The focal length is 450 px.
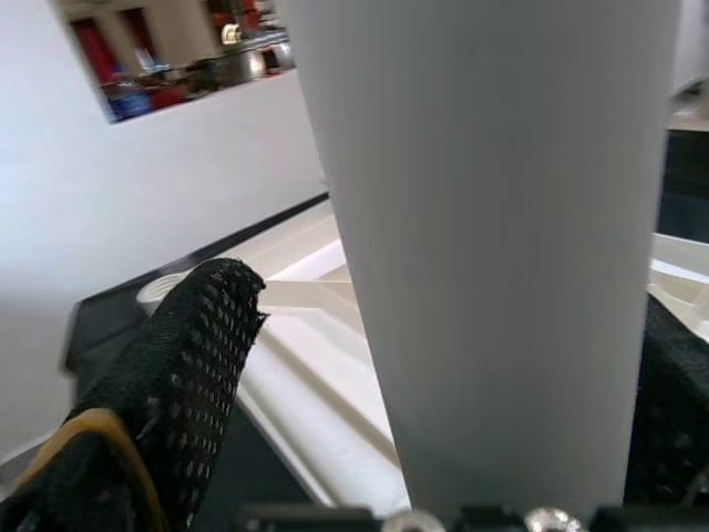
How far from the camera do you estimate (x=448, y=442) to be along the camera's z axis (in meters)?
0.06

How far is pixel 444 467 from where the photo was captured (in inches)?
2.48

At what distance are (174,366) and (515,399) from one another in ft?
0.15

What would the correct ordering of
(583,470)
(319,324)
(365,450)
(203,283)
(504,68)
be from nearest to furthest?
(504,68) < (583,470) < (203,283) < (365,450) < (319,324)

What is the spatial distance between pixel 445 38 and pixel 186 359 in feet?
0.18

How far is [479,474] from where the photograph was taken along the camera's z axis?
6.0cm

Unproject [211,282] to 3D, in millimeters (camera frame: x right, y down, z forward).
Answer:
(-27, 4, 83)

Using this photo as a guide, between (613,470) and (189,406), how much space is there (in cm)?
5.9

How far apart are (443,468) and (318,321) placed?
0.34 metres

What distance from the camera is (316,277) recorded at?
1.541 ft

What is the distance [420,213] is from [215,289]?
0.05 m

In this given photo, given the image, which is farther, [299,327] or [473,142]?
[299,327]

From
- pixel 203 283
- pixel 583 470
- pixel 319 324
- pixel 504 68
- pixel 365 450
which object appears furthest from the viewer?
pixel 319 324

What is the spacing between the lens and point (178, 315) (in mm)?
73

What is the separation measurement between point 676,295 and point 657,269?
0.107 ft

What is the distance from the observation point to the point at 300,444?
27.6 cm

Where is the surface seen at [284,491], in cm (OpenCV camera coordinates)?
(-4.3, 13.9, 26.8)

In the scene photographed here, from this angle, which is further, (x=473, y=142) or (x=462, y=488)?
(x=462, y=488)

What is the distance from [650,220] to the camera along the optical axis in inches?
1.98

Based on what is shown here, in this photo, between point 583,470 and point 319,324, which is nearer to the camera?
point 583,470

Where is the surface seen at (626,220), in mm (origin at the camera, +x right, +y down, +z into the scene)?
(28, -4, 47)

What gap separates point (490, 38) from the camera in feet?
0.12

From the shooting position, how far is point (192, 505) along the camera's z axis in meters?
0.06
